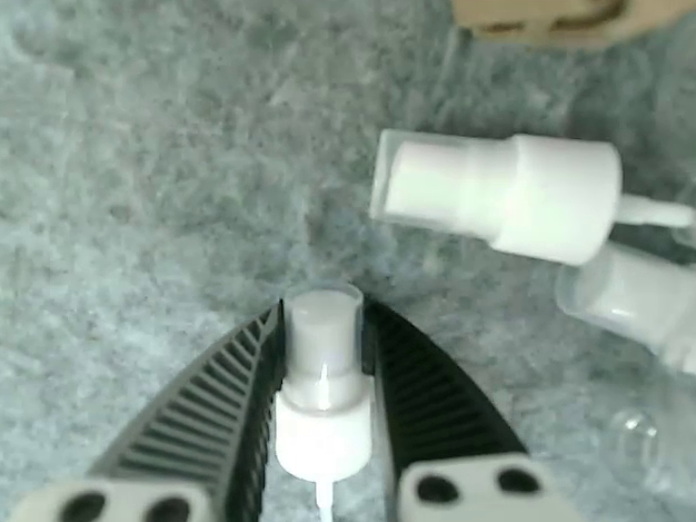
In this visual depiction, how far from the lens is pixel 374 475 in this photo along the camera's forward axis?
15.6 centimetres

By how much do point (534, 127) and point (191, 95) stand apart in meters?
0.081

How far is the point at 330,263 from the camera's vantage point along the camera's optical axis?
13.2 cm

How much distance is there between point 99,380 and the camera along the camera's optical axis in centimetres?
14.7

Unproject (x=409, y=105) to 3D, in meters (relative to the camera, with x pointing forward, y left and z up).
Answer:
(0.118, -0.014, 0.036)

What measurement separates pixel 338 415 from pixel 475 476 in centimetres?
5.3

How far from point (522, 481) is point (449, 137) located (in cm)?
6.8

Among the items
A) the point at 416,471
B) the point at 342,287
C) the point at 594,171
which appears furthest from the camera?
the point at 342,287

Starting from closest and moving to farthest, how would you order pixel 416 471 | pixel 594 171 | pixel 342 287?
1. pixel 416 471
2. pixel 594 171
3. pixel 342 287

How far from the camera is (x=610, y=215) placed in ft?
0.338

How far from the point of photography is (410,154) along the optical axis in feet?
0.344

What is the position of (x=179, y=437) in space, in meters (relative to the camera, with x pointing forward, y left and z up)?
(0.087, 0.029, -0.031)

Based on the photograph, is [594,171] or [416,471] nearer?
[416,471]

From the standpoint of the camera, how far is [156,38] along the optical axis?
0.375 ft

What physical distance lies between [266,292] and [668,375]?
4.35 inches

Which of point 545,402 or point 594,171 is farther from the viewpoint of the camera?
point 545,402

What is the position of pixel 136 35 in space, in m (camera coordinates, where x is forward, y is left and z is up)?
(0.114, 0.048, 0.051)

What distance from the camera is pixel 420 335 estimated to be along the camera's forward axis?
116 mm

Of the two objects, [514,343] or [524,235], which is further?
[514,343]

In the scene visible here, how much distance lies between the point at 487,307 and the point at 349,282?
0.038m

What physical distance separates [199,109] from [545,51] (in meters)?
0.080

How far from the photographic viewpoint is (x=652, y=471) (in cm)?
14.9

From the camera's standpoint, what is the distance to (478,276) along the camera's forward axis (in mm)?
132
